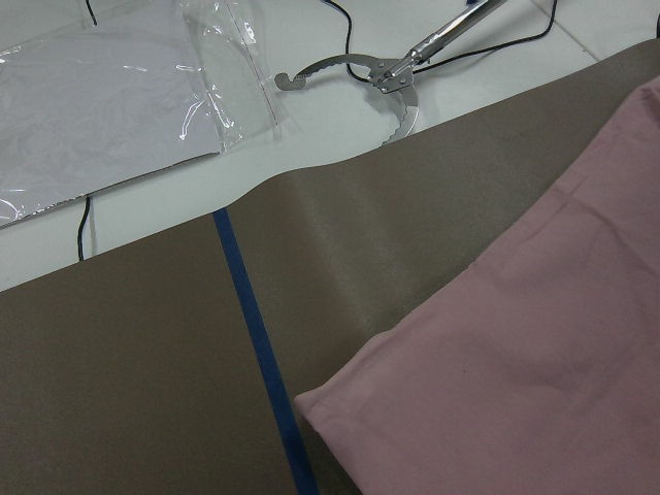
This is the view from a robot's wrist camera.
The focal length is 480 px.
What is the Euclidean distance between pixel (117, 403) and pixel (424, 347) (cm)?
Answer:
17.8
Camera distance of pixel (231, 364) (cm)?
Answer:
27.7
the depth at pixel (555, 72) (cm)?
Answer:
50.5
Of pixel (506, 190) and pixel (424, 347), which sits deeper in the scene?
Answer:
pixel (506, 190)
